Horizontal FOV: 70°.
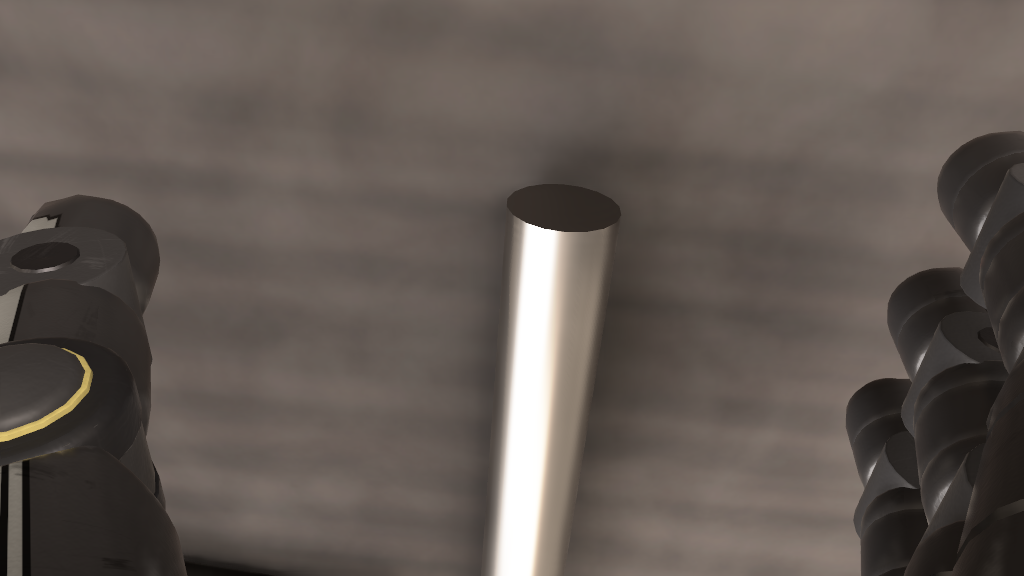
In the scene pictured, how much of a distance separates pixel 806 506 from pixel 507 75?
0.573ft

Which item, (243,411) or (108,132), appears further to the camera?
(243,411)

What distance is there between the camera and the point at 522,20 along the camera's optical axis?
168mm

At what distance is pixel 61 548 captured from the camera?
7.6 cm

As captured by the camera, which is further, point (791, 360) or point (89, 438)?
point (791, 360)

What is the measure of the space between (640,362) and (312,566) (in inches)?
5.82

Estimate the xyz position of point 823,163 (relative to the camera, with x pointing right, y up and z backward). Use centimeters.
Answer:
(7.9, 3.1, -18.3)

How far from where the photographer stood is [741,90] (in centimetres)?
17.5

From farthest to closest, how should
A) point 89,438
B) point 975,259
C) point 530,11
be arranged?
point 530,11
point 975,259
point 89,438

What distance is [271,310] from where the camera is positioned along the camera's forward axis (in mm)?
211

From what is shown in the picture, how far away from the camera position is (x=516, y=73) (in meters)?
0.174

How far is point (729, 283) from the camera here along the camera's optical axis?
0.202m

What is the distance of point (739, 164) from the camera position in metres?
0.184

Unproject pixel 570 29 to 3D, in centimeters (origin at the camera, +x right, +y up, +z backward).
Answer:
(1.4, 6.0, -16.9)

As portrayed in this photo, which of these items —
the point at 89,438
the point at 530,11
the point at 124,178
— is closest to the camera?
the point at 89,438

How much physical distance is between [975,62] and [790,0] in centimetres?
4.7

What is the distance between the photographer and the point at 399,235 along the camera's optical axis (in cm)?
19.8

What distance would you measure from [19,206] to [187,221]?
0.149 ft

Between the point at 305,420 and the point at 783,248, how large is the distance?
15.4 centimetres

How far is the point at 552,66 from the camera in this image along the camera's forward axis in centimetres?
17.3

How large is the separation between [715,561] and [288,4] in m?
0.225

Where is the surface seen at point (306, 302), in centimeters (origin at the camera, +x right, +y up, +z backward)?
(-5.9, -0.4, -21.0)

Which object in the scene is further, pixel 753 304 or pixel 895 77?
pixel 753 304
